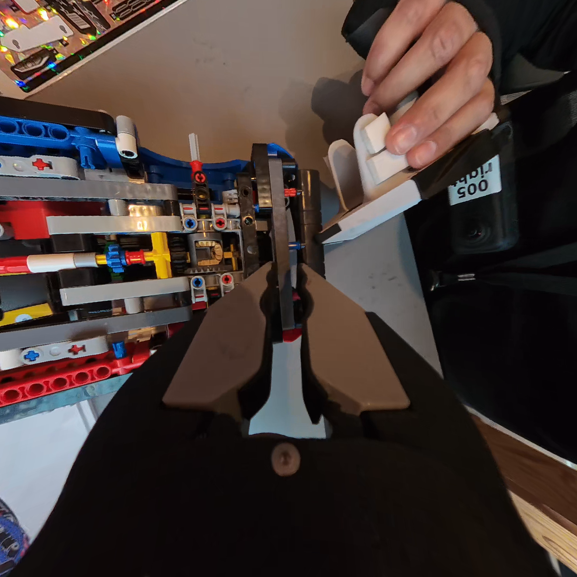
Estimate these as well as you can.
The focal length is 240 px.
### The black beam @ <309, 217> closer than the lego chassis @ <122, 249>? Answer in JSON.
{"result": false}

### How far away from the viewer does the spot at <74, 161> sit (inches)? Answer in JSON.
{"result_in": 4.4}

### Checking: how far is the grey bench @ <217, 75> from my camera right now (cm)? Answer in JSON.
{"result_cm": 18.9}

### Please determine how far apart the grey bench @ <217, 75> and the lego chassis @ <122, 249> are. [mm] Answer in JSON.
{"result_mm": 159}

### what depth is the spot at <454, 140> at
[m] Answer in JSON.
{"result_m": 0.144}

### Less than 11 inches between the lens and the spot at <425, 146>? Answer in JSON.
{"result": true}

